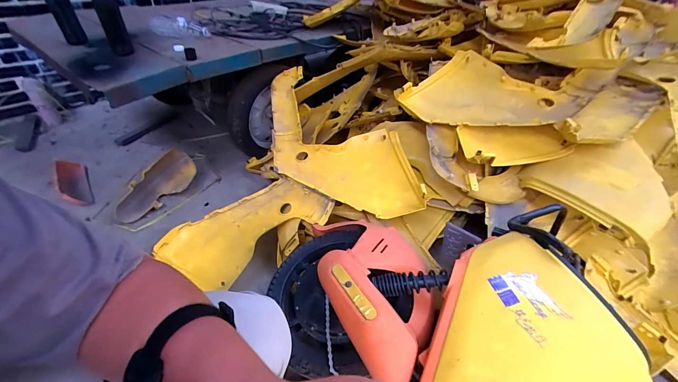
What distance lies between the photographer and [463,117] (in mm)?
1066

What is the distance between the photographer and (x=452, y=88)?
1103 millimetres

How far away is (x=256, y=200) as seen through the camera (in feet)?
3.579

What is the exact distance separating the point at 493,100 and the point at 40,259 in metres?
1.190

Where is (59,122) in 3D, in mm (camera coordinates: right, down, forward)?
(-1586, -386, 1746)

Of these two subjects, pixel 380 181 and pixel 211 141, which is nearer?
pixel 380 181

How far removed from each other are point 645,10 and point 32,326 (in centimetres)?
220.7

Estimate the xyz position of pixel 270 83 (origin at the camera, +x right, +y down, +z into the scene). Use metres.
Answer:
(-0.300, -0.468, 1.347)

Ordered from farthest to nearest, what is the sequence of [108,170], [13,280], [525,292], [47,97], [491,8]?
1. [47,97]
2. [108,170]
3. [491,8]
4. [525,292]
5. [13,280]

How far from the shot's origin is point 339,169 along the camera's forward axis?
1067mm

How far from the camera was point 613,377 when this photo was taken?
19.22 inches

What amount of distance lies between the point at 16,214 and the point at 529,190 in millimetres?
1126

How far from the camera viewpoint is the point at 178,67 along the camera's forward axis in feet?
3.152

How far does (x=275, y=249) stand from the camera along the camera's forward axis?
40.85 inches

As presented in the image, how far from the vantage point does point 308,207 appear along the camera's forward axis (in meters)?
1.017

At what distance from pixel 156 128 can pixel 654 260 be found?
2.237 metres

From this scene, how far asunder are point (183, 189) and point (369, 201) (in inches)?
33.07

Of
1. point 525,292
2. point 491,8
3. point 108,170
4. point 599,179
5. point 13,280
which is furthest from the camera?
point 108,170

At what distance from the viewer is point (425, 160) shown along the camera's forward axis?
1.079 m

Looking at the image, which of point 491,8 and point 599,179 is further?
point 491,8

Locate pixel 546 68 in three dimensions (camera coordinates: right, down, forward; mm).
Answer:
(803, -473, 1191)

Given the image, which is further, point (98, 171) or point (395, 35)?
point (98, 171)

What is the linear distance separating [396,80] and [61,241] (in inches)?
61.06
